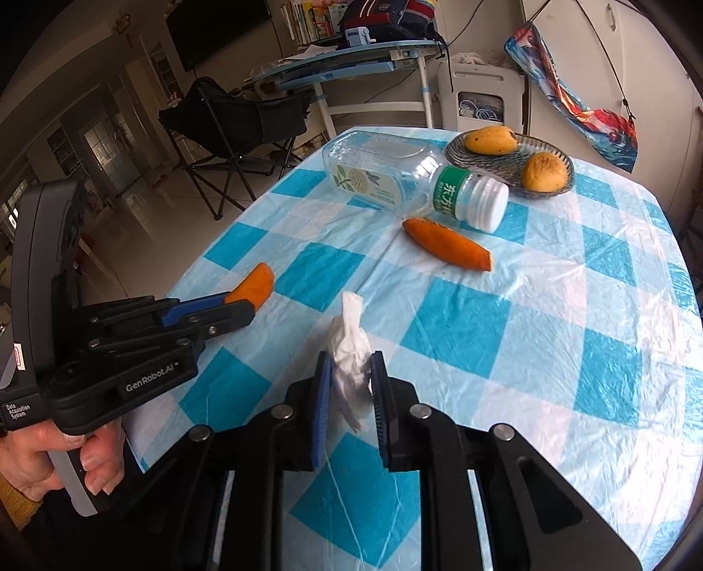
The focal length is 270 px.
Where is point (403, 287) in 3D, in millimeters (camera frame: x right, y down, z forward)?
(33, -5, 172)

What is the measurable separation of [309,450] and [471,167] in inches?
11.33

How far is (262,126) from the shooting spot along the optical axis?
788 mm

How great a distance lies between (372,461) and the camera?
0.112m

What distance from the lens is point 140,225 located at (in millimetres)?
1772

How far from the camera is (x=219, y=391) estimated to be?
151mm

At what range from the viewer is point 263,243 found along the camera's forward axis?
0.777 ft

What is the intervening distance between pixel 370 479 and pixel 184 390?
13.7 cm

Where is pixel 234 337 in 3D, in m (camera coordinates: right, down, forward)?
(-0.082, 0.030, 0.176)

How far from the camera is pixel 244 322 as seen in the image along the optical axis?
0.546 ft

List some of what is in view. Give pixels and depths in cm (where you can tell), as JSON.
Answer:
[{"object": "table", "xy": [571, 308], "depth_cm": 13.0}, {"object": "glass dish", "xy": [492, 163]}, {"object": "empty clear plastic bottle", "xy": [396, 176]}, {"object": "crumpled white tissue", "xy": [350, 352], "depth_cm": 11.7}]

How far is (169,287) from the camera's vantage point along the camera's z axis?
1.035 m

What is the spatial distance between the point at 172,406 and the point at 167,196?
260.1 centimetres

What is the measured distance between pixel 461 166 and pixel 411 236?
0.123 m

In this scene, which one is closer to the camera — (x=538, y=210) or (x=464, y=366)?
(x=464, y=366)

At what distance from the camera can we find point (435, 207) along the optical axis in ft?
0.609

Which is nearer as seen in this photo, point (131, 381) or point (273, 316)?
point (131, 381)

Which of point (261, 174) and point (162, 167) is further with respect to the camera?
point (162, 167)
